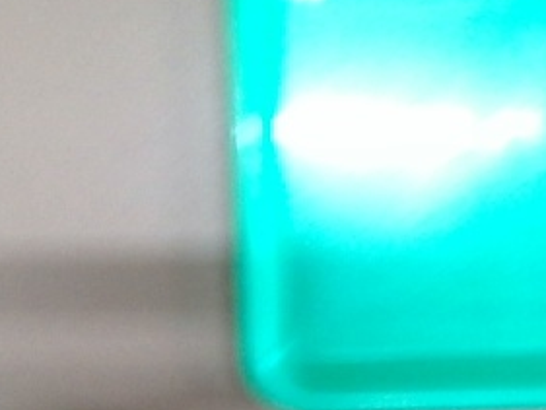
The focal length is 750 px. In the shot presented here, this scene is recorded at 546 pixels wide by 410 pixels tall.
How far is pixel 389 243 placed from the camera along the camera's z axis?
0.344m

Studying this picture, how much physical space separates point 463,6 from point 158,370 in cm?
20.8

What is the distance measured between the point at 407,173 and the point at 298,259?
0.060 meters

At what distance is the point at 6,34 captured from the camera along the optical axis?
335 mm

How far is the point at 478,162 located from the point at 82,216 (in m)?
0.177

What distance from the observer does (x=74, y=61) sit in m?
0.336

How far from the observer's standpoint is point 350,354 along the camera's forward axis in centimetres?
34.3

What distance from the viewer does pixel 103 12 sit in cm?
33.7

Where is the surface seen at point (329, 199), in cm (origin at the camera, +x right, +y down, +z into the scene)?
(2.4, -0.2, 34.2)

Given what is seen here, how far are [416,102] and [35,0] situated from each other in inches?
6.85

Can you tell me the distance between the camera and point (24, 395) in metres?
0.337

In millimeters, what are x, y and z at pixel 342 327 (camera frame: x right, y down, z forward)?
(31, 56, 343)

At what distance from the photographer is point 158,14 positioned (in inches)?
13.28

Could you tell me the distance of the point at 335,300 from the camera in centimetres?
34.2

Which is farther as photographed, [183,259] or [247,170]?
[183,259]

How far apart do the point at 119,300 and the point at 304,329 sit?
8.5 centimetres

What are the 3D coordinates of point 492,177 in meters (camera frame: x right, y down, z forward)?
(0.095, -0.011, 0.346)

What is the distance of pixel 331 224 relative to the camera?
1.122 feet

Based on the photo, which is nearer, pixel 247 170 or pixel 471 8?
pixel 247 170

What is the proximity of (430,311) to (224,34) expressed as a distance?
153mm
